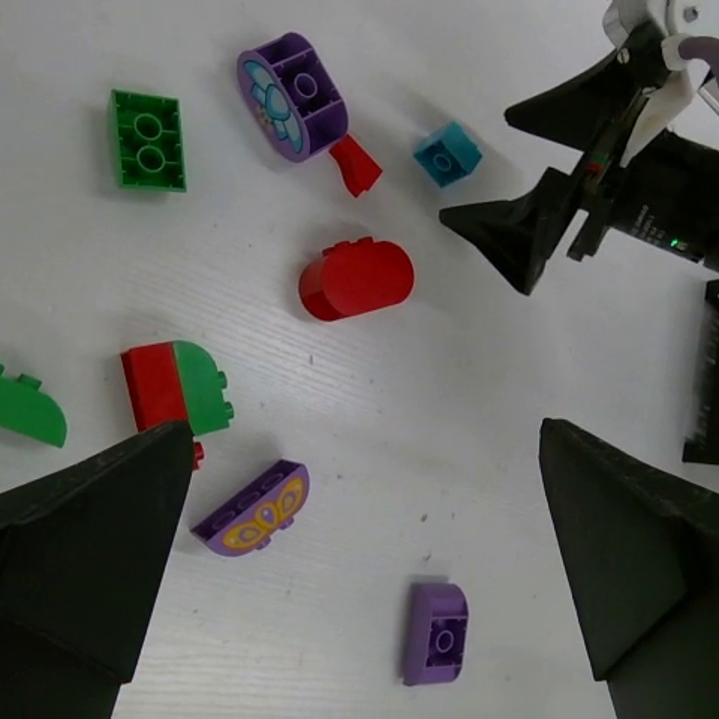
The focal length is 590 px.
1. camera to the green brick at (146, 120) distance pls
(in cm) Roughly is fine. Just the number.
29
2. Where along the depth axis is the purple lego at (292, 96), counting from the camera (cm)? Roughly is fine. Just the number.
31
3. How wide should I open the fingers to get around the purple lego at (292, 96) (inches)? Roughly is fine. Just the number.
2
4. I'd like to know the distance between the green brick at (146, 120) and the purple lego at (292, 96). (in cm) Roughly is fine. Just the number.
8
